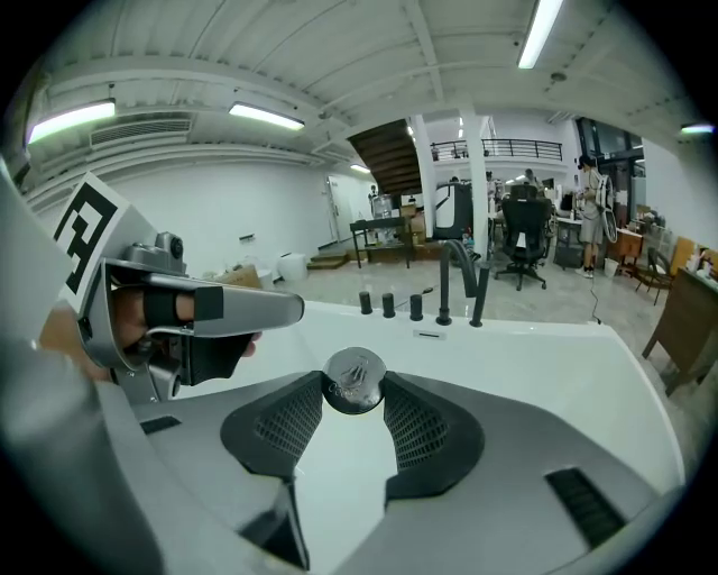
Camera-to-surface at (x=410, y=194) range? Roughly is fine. about 11 ft
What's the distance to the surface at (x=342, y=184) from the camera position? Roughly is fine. about 15 ft
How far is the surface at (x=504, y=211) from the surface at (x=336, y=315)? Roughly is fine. about 7 ft
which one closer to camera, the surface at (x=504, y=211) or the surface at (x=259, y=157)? the surface at (x=504, y=211)
